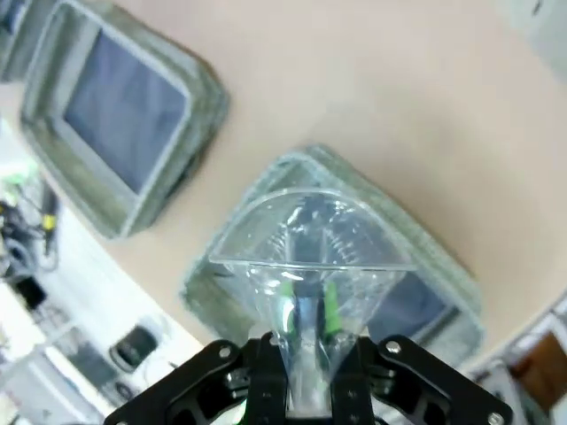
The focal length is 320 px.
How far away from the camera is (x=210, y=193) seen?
1.252 feet

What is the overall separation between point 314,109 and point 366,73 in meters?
0.066

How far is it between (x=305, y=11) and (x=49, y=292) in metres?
1.025

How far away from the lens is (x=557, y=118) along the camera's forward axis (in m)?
0.249

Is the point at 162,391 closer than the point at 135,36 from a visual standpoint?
Yes

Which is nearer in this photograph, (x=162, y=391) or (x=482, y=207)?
(x=162, y=391)

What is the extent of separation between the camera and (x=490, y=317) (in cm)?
33.1

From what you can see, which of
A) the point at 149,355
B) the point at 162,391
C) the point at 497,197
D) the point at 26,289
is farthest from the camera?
the point at 26,289

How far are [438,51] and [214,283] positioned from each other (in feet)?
1.239

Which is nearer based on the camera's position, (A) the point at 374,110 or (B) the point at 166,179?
(A) the point at 374,110

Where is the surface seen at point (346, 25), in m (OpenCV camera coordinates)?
(0.063, -0.198, 0.288)

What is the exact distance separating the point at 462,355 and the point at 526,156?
8.73 inches

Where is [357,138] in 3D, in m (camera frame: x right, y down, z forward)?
(0.074, -0.082, 0.320)

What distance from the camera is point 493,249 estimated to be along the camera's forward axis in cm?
31.0

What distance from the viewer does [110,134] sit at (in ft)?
1.305

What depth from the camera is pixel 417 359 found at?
0.294 feet

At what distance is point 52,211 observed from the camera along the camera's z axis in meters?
0.659

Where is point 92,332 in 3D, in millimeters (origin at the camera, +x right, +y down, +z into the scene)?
(-551, 327, 770)

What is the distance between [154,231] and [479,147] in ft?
1.368

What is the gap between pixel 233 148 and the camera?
358mm

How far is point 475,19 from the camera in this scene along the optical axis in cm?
24.8

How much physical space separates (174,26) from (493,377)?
177.2 centimetres

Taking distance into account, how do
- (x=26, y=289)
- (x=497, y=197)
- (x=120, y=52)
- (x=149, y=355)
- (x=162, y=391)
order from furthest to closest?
(x=26, y=289), (x=149, y=355), (x=120, y=52), (x=497, y=197), (x=162, y=391)
